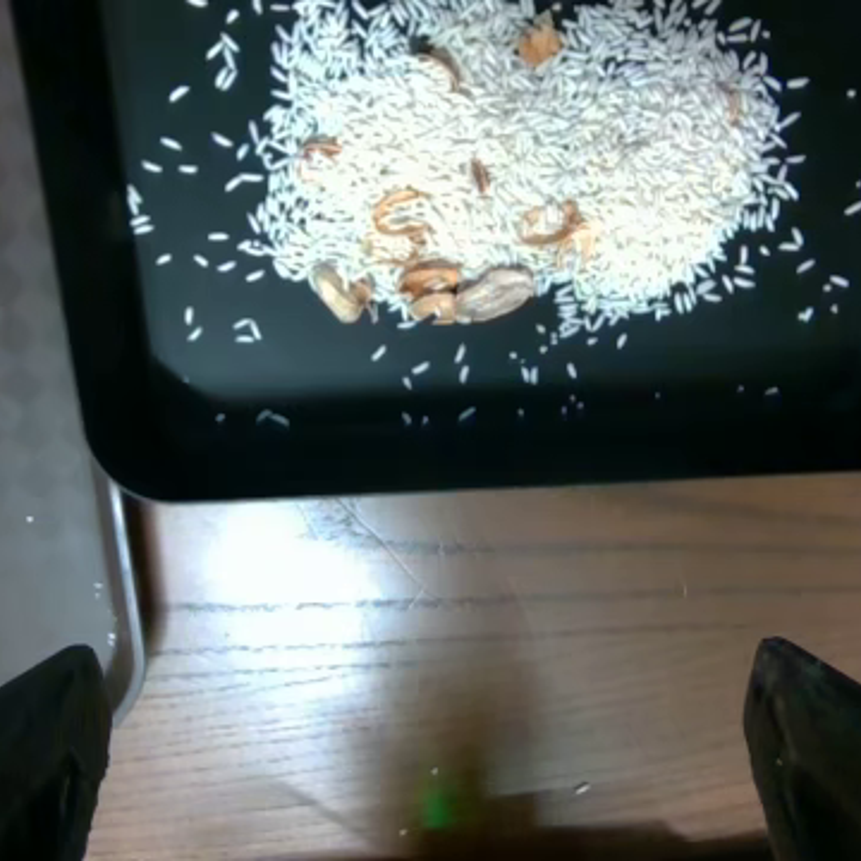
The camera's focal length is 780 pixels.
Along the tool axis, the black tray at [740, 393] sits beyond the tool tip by 18.2cm.
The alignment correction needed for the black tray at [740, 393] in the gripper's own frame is 11.4cm to the right and 3.1cm down.
